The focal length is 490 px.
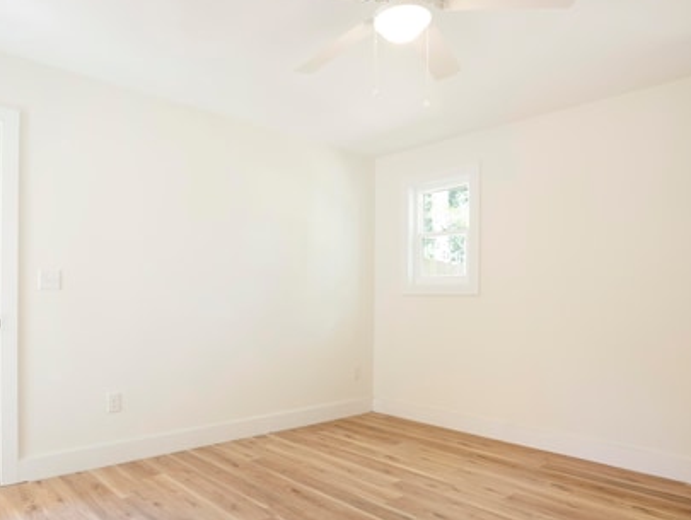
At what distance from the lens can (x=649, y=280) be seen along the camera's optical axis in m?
3.53

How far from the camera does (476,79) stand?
3.35 metres

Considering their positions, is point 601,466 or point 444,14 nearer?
point 444,14

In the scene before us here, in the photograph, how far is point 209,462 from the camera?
3.14m

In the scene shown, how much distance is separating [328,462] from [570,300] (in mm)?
2113

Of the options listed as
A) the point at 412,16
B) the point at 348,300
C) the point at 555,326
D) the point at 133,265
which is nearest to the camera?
the point at 412,16

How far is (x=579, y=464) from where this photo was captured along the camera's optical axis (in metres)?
3.50

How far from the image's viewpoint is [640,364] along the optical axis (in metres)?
3.50

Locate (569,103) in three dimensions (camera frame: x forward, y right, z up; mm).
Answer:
(3841, 1537, 1081)

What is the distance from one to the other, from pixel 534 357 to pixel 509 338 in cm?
24

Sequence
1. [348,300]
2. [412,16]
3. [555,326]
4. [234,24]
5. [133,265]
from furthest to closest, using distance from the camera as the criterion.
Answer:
[348,300] > [555,326] > [133,265] > [234,24] > [412,16]

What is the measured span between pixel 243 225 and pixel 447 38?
197cm

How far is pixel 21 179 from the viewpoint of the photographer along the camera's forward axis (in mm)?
2767

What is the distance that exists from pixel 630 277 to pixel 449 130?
5.77 feet

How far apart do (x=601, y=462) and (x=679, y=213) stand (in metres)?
1.72

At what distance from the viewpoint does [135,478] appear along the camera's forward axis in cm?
278

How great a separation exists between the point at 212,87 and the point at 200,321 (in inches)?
64.9

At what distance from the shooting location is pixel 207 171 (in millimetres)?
3716

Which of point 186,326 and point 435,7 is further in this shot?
point 186,326

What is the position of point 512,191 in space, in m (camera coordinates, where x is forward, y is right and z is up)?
(4.17, 1.28, 0.51)

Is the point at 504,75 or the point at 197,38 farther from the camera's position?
the point at 504,75

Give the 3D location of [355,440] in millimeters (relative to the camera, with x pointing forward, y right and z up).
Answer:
(3833, 68, -1444)

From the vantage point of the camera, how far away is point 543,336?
3.92 metres
